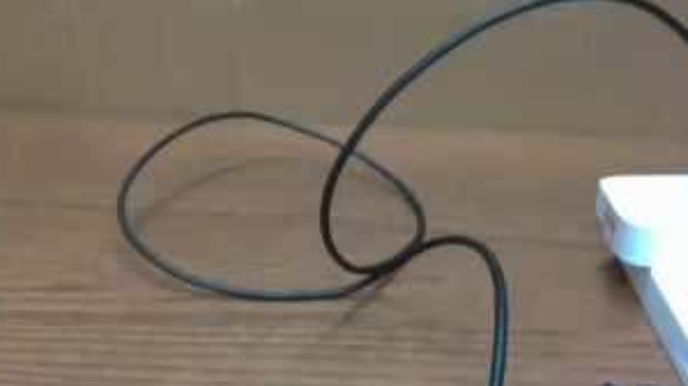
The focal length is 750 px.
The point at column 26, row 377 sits 0.36 metres from the camera.
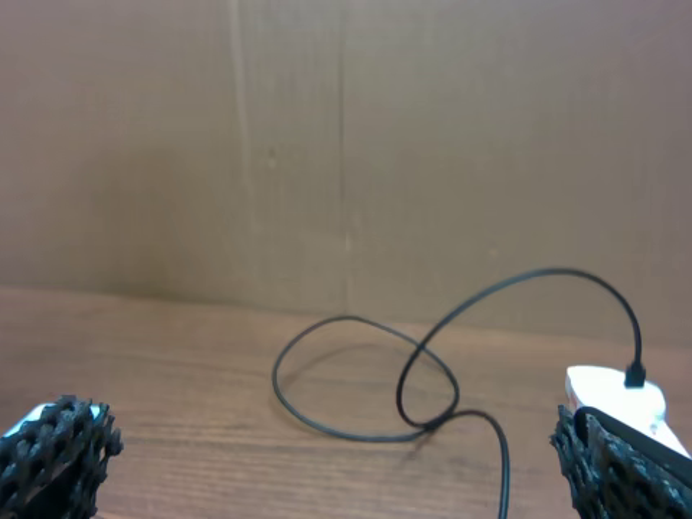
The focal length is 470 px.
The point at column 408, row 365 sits 0.54 metres from the camera.
